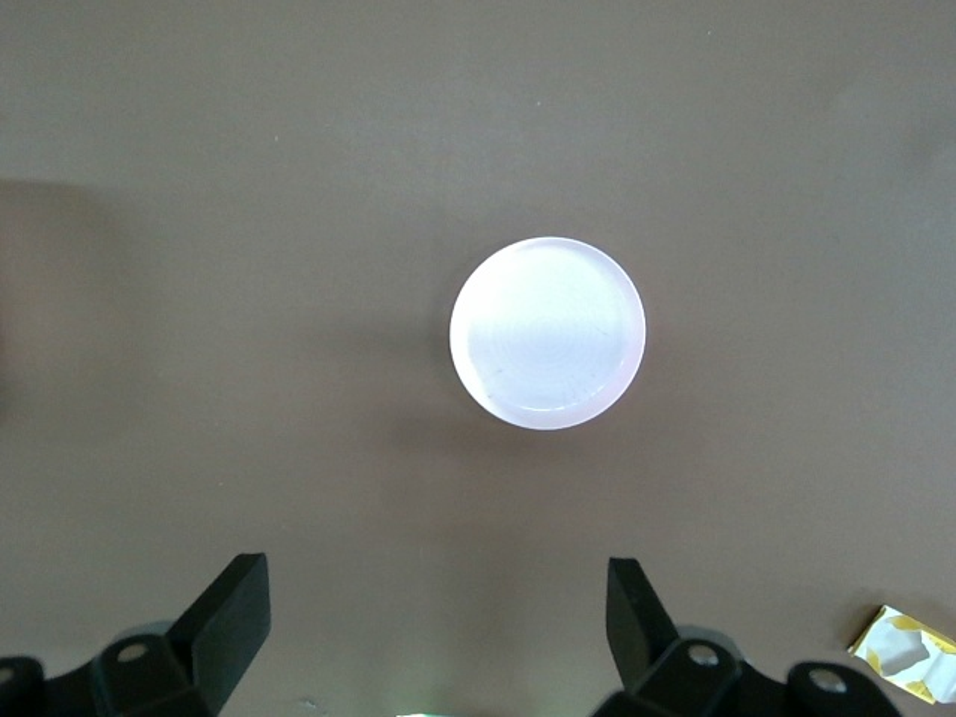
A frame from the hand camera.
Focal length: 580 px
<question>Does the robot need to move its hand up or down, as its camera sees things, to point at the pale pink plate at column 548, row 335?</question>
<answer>Up.</answer>
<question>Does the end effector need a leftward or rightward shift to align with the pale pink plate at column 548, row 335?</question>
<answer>Right.</answer>
